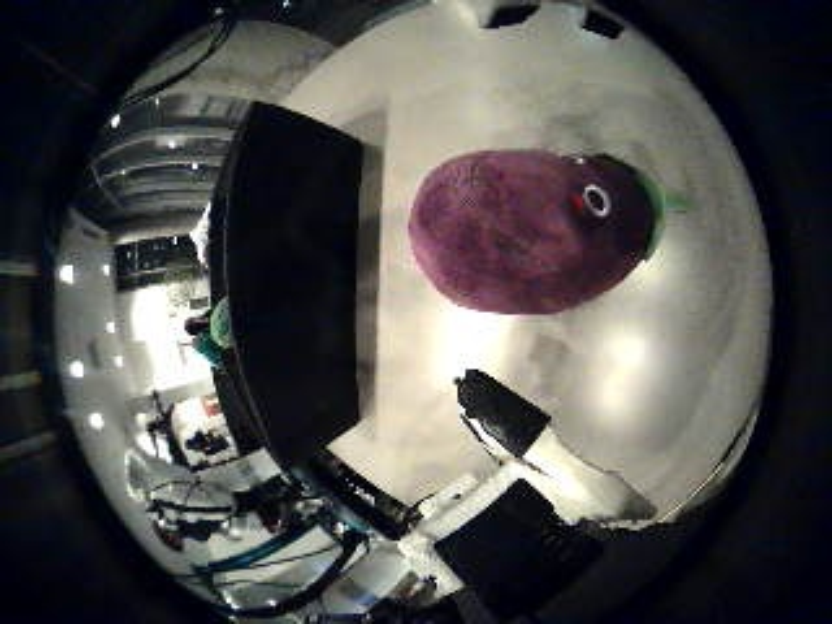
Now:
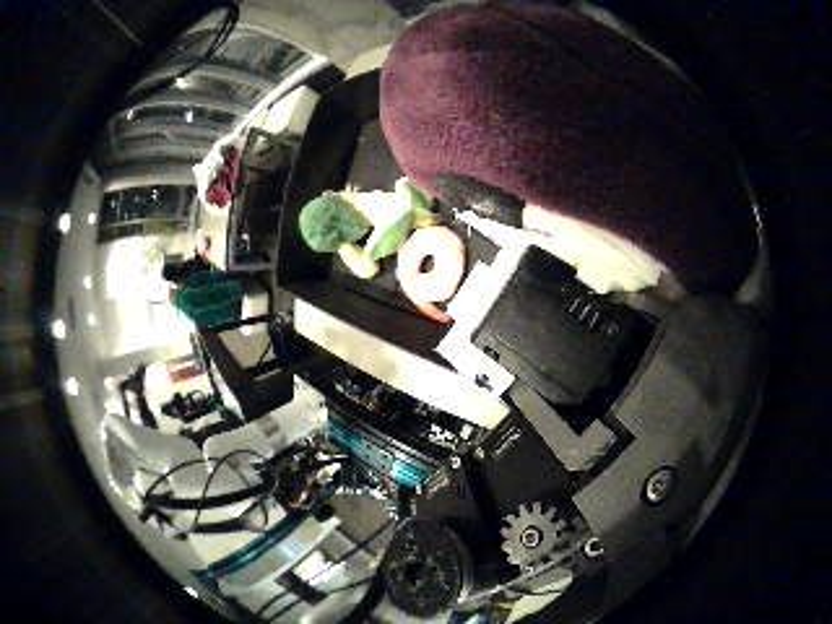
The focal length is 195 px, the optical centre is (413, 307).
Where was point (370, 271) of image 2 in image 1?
hidden
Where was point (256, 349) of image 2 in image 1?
hidden
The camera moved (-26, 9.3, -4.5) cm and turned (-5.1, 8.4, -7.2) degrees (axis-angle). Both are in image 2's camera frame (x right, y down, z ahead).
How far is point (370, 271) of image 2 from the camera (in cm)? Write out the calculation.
In image 1: hidden, so can't triangulate
Estimated depth ~ 33.9 cm
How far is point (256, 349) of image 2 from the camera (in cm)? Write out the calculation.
In image 1: hidden, so can't triangulate
Estimated depth ~ 208.7 cm
